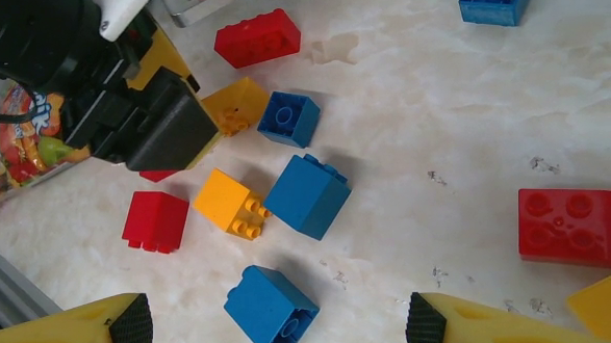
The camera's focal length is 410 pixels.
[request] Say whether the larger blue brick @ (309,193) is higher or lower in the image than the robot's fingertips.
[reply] Higher.
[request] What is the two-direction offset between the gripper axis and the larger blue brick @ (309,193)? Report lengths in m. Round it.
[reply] 0.02 meters right, 0.05 meters down.
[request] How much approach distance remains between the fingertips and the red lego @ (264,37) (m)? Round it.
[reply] About 0.26 meters.
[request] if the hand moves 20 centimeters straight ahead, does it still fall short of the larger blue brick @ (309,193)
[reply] No.
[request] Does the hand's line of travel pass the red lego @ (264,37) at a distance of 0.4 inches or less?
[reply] No.
